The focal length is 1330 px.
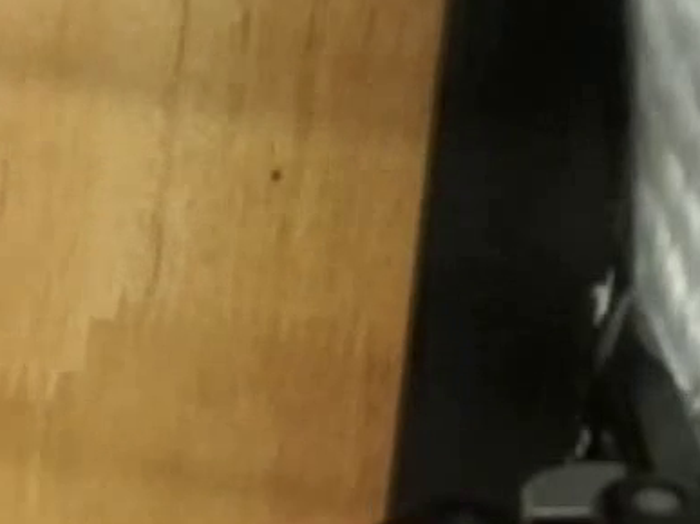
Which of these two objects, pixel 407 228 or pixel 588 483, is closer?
pixel 588 483

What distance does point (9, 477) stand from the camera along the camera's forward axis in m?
0.238

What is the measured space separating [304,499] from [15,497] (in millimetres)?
51

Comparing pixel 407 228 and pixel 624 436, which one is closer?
pixel 624 436

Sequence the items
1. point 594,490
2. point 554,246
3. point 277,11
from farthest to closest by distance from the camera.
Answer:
point 277,11, point 554,246, point 594,490

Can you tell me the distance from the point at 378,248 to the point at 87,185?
0.049 m

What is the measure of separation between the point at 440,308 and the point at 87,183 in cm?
8.2

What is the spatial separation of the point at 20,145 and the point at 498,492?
0.102 meters

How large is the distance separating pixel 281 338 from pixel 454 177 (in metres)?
0.077

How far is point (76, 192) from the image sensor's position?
0.224 meters

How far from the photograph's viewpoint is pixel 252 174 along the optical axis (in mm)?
221

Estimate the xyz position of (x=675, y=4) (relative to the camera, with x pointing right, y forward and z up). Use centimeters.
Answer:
(3.8, 15.3, 3.0)

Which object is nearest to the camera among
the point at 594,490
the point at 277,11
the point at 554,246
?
the point at 594,490

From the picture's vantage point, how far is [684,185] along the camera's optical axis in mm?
158

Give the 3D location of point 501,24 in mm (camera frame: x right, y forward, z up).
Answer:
(18, 155, 28)

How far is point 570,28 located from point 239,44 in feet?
0.248

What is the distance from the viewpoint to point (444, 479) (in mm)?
171

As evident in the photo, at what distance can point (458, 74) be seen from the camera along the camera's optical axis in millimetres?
157

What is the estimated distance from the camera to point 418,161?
219mm

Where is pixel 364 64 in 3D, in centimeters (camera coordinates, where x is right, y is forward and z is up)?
(0.3, 21.6, 3.2)

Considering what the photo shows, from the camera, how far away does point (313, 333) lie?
0.748 feet

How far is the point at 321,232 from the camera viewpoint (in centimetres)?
22.3
